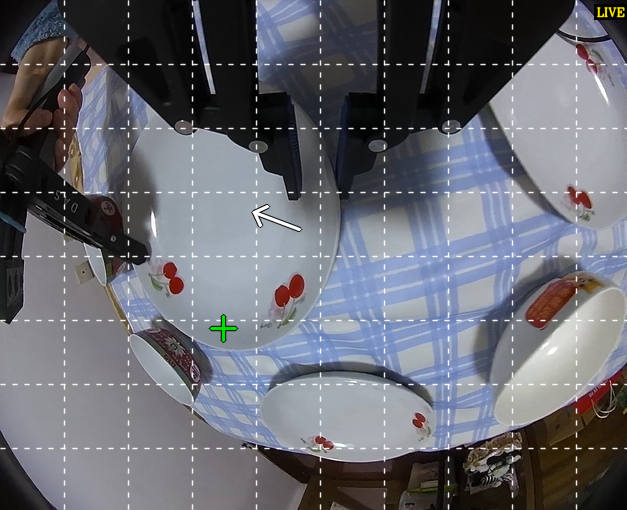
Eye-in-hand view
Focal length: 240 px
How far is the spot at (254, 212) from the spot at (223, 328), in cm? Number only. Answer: 9.1
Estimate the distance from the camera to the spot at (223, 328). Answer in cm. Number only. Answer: 17.1
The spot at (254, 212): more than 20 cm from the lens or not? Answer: No.
